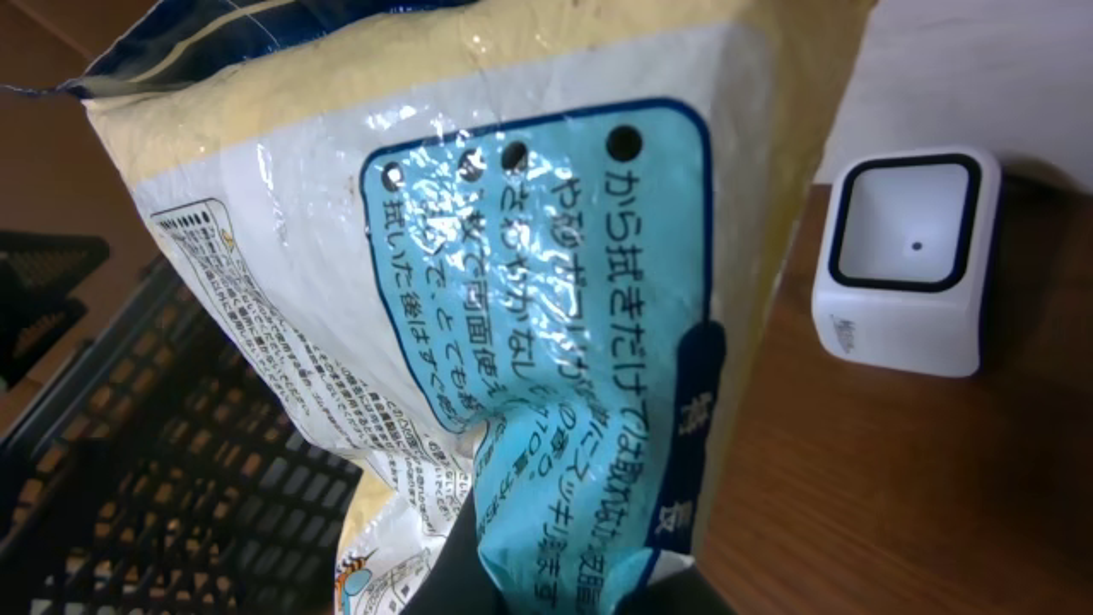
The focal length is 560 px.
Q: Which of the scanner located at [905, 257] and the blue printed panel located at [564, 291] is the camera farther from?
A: The scanner is the farther one.
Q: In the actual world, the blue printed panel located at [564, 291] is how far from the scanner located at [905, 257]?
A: About 33.7 cm, straight-line.
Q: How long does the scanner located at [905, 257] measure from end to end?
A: Roughly 13.6 cm at its longest.
